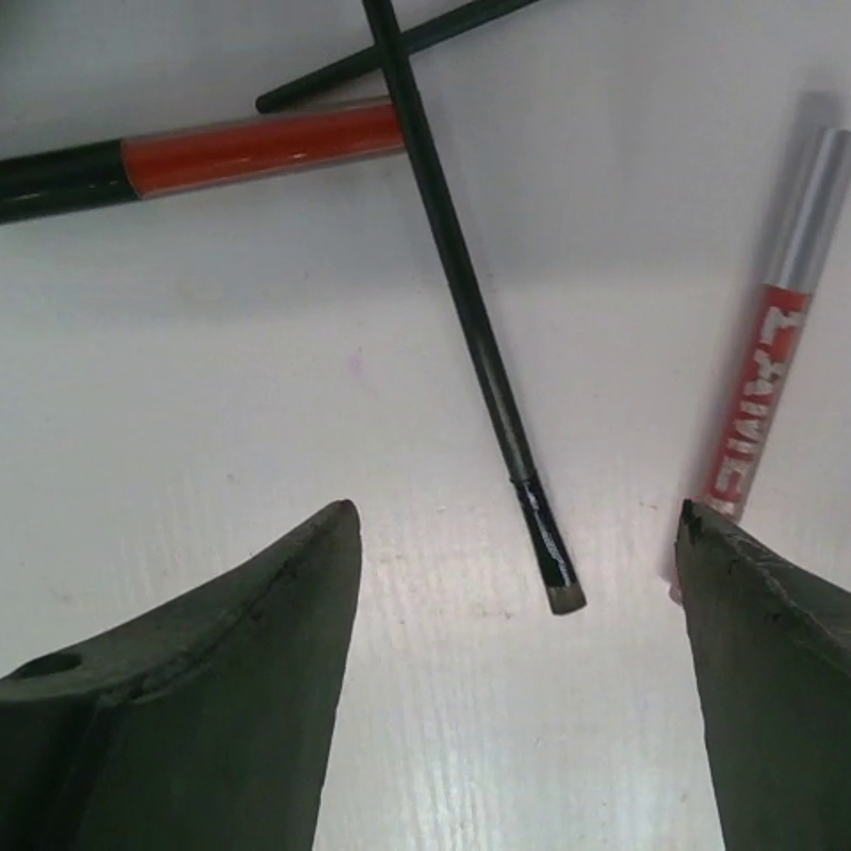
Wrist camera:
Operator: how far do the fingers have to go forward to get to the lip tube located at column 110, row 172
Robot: Close to 2.5 in.
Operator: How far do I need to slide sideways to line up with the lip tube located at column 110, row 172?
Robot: 3.4 in to the left.
